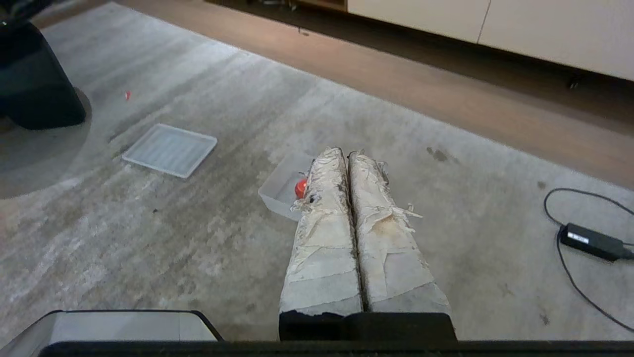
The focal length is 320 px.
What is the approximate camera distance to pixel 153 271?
80.2 cm

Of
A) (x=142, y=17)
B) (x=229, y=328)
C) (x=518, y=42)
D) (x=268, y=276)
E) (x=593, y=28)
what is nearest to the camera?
(x=229, y=328)

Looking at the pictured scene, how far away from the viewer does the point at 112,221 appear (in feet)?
2.987

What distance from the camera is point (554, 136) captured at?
1.030 metres

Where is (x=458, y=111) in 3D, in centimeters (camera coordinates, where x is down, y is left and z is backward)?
(-24.4, -50.8, -113.7)

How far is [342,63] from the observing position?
1.395 meters

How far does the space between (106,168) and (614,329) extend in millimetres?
1432

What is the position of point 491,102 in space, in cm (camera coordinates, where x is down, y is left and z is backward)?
(-28.4, -63.9, -116.1)

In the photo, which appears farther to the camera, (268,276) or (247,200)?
(247,200)

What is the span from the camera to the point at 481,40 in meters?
1.206

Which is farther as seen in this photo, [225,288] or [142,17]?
[142,17]

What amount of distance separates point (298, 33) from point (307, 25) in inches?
4.04

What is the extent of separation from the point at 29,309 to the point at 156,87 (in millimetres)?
924

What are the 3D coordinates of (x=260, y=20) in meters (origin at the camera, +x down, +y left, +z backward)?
(-0.869, 0.310, -1.730)

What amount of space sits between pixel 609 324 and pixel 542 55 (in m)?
0.890

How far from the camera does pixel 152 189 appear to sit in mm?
979

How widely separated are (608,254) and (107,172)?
142.5 cm

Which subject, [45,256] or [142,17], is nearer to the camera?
[45,256]

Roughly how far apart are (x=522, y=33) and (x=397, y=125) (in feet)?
1.818

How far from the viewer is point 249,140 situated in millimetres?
1097

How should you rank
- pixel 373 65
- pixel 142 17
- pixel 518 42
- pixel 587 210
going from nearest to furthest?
pixel 587 210
pixel 518 42
pixel 373 65
pixel 142 17

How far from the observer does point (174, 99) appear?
1289 mm

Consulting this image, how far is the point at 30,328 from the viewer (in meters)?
0.477
